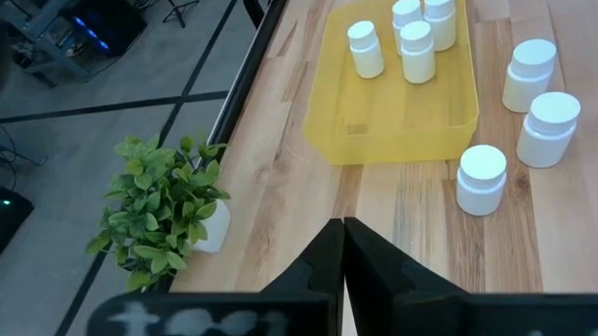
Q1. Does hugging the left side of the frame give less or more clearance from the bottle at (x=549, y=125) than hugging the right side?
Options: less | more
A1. more

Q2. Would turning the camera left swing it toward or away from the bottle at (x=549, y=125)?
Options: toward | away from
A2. away from

